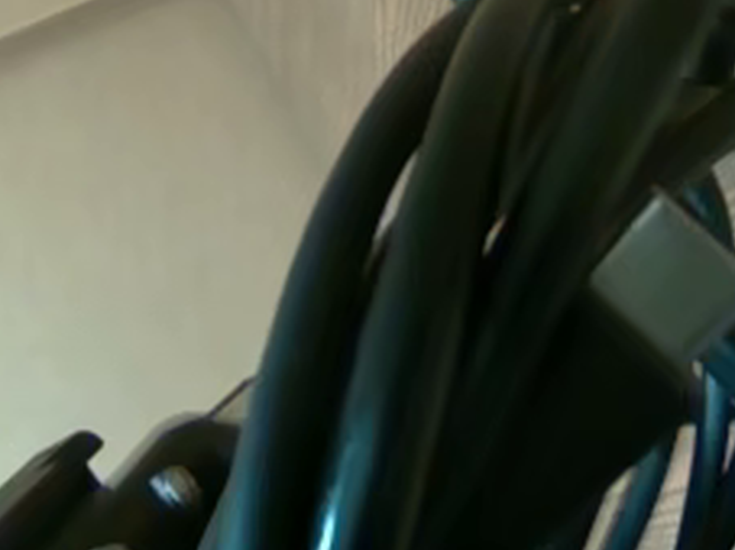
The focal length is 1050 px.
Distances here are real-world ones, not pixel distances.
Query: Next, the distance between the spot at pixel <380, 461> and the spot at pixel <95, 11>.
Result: approx 988 millimetres
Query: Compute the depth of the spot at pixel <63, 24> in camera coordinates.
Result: Looks like 982 millimetres.
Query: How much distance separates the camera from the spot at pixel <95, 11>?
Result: The camera is 987 millimetres from the spot at pixel <95, 11>.
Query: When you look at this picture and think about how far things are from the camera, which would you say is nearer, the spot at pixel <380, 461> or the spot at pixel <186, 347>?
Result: The spot at pixel <380, 461> is closest.
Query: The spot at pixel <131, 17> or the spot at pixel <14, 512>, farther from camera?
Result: The spot at pixel <131, 17> is the more distant one.
